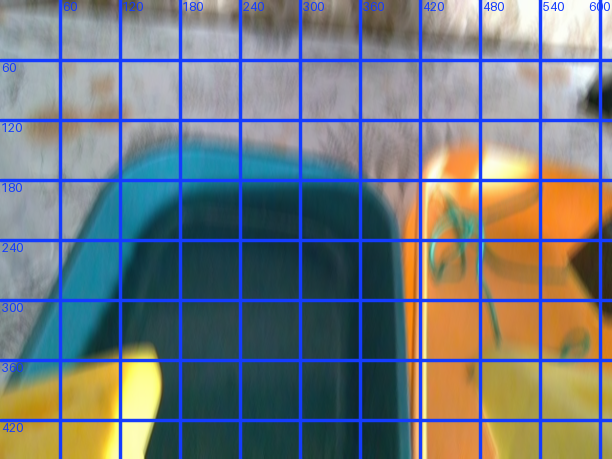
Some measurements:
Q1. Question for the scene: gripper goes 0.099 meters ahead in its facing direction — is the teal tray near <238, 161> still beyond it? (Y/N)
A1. Y

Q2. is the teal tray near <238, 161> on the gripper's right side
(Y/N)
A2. N

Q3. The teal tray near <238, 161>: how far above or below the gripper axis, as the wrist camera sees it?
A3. Jog 0.011 meters up.

